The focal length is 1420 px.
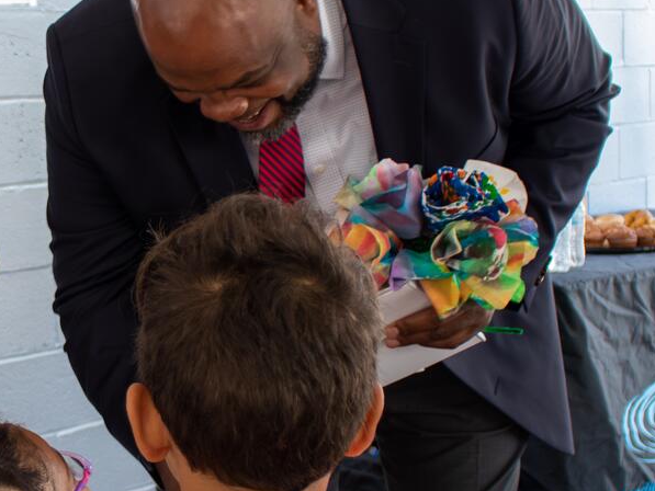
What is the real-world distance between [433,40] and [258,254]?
802 mm

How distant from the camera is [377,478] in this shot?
3.74 m

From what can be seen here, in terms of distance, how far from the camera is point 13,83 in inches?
130

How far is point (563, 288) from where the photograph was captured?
3733 millimetres

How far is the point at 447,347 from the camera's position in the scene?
1686 millimetres

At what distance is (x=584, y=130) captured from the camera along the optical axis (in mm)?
2009

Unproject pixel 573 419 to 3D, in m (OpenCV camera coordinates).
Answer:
(0.63, 0.46, 3.86)

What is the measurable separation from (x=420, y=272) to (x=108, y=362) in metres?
0.47

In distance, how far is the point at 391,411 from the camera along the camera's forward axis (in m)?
1.91

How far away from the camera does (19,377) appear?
3.39 metres

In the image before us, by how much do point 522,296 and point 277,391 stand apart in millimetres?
742

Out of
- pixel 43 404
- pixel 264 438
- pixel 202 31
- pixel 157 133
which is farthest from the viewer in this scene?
pixel 43 404

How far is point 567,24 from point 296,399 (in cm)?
110

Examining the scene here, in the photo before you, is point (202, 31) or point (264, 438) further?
point (202, 31)

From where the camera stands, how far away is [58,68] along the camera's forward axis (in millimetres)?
1848

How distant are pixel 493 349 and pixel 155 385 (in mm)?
906

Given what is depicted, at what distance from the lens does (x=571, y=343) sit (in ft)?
12.3

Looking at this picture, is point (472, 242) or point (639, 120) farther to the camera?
point (639, 120)

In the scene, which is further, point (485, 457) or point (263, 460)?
point (485, 457)

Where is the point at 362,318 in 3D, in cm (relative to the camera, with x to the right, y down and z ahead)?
(3, 6, 111)

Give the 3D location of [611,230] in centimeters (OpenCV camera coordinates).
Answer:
(81, -4, 429)

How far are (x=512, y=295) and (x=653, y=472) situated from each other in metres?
2.52

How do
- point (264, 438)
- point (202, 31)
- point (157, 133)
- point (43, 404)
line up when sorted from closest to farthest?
1. point (264, 438)
2. point (202, 31)
3. point (157, 133)
4. point (43, 404)
